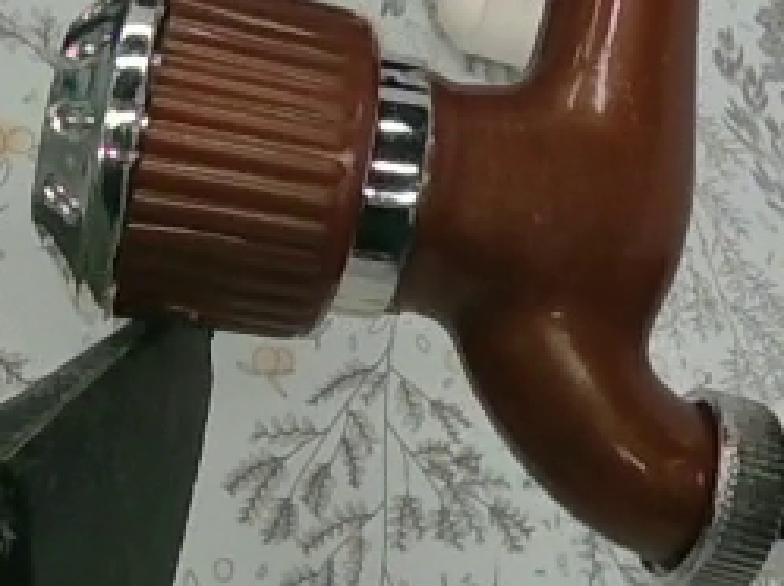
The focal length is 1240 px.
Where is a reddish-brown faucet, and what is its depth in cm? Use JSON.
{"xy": [266, 174], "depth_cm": 12.0}
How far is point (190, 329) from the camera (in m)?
0.142
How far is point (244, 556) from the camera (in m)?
0.373
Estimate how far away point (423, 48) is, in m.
0.501
